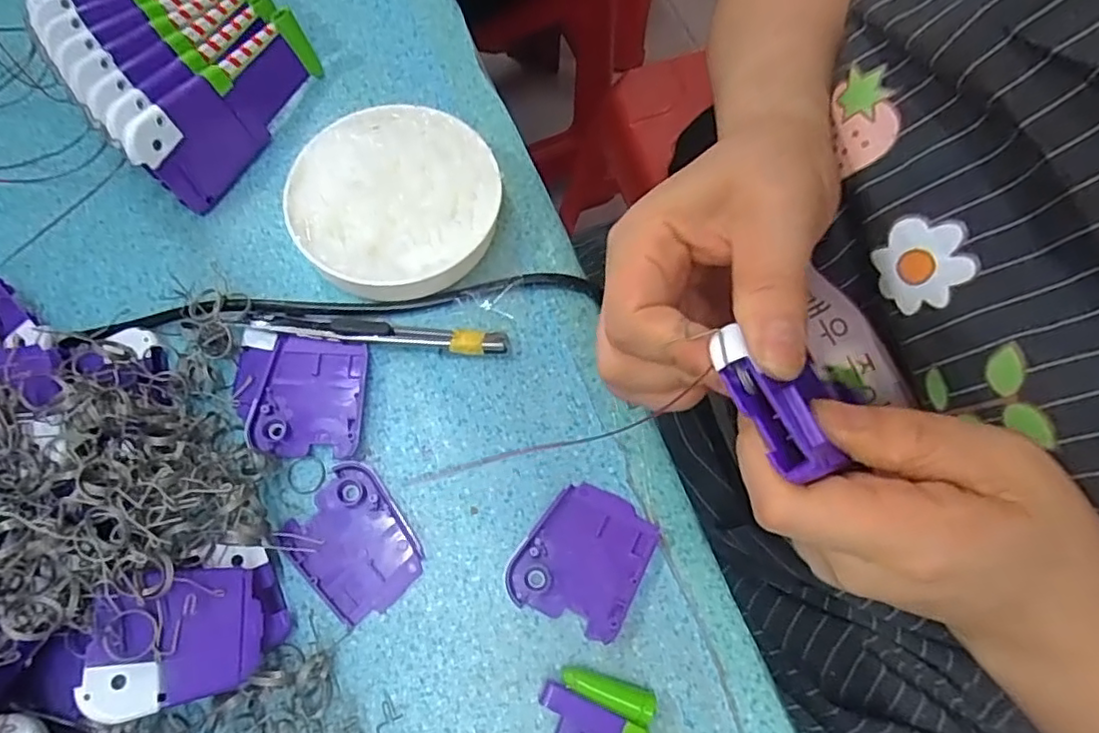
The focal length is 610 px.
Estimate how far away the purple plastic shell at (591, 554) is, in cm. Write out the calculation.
Edge pixels: (610, 492), (552, 618)
True size ~ 6.2 cm
Size in the image = sqrt((610 - 552)**2 + (618 - 492)**2) = 139 px
Depth = focal length * true size / size in the image = 610 * 6.2 / 139 = 27.2 cm
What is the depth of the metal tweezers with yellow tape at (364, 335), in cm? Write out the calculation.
Edge pixels: (252, 322), (509, 347)
True size ~ 12.9 cm
Size in the image = sqrt((509 - 252)**2 + (347 - 322)**2) = 258 px
Depth = focal length * true size / size in the image = 610 * 12.9 / 258 = 30.5 cm
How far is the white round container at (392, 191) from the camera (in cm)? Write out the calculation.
Edge pixels: (282, 202), (502, 202)
True size ~ 11.4 cm
Size in the image = 502 - 282 = 220 px
Depth = focal length * true size / size in the image = 610 * 11.4 / 220 = 31.6 cm
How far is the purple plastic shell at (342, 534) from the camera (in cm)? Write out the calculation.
Edge pixels: (316, 493), (402, 596)
True size ~ 6.2 cm
Size in the image = sqrt((402 - 316)**2 + (596 - 493)**2) = 134 px
Depth = focal length * true size / size in the image = 610 * 6.2 / 134 = 28.2 cm
